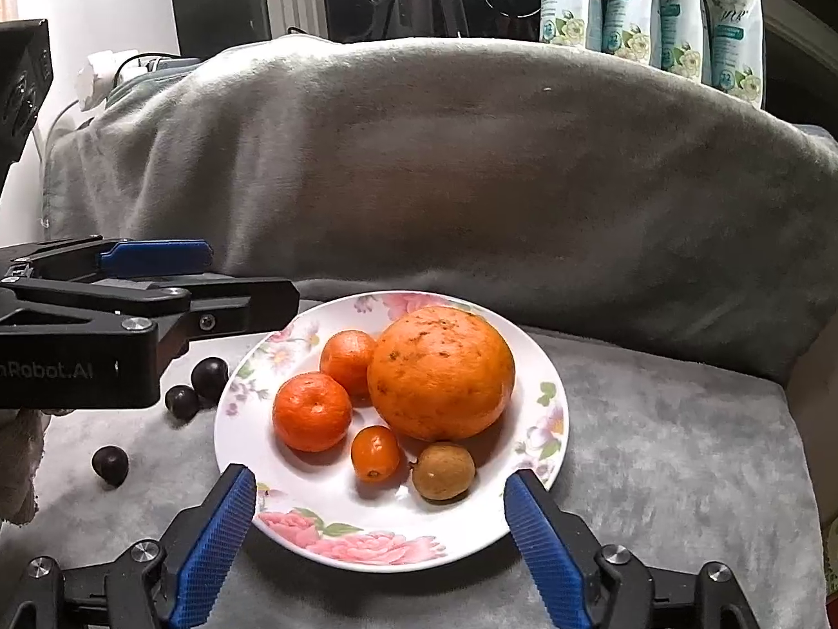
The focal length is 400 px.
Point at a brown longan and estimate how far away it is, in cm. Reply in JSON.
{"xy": [444, 470], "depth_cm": 16.4}
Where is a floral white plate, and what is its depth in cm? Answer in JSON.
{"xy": [536, 361], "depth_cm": 20.5}
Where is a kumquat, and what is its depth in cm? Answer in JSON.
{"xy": [375, 454], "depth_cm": 18.0}
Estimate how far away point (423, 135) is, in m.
0.208
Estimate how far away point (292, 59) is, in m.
0.199
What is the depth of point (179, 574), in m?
0.065
